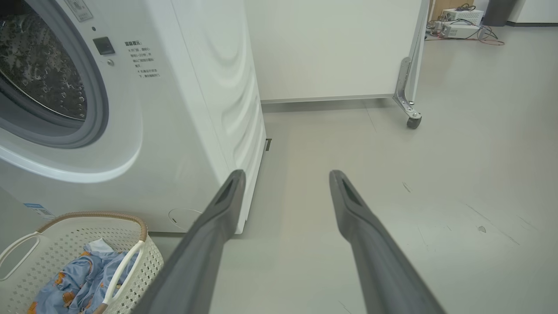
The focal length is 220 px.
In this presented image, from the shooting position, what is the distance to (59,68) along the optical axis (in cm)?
52.2

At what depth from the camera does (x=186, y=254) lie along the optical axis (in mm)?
65

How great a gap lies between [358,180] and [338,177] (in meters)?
0.604

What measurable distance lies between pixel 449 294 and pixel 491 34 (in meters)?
2.421

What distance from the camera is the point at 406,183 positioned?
638 millimetres

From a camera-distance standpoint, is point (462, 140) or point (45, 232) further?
point (462, 140)

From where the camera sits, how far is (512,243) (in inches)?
18.17

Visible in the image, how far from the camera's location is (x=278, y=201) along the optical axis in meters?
0.644

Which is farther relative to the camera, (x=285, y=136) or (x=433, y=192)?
(x=285, y=136)

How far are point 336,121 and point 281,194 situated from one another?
0.493 meters

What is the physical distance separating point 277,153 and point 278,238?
0.369 metres

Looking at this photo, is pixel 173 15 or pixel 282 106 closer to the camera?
pixel 173 15

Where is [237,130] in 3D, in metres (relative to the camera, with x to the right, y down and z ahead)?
(-0.099, -0.103, 0.531)

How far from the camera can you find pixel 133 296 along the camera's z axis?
1.278 feet

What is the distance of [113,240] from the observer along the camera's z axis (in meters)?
0.523

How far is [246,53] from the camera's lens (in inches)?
24.39

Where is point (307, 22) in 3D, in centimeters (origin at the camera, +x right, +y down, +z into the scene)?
(11.2, -54.3, 76.6)

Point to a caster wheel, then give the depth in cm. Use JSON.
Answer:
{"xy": [412, 121], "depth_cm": 82.6}

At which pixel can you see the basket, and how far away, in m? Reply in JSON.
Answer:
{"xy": [83, 261], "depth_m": 0.474}
